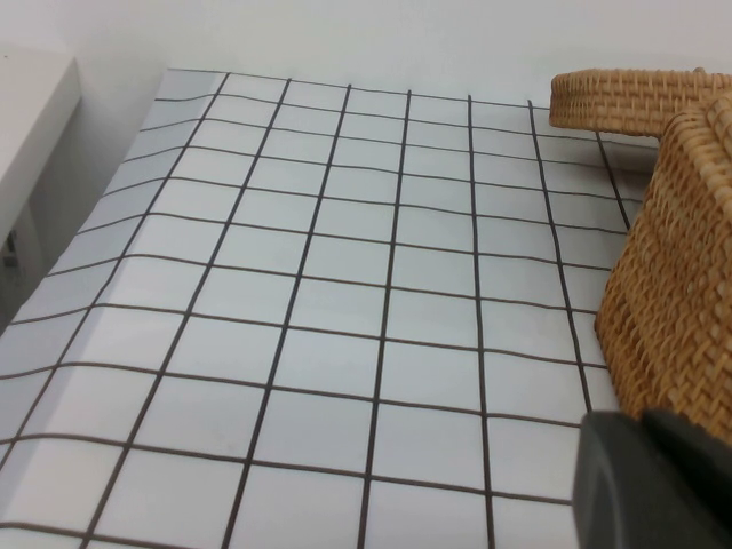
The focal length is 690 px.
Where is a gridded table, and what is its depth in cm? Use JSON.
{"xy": [344, 297], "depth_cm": 42.9}
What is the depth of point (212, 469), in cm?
32.9
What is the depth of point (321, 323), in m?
0.41
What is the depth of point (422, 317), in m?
0.42
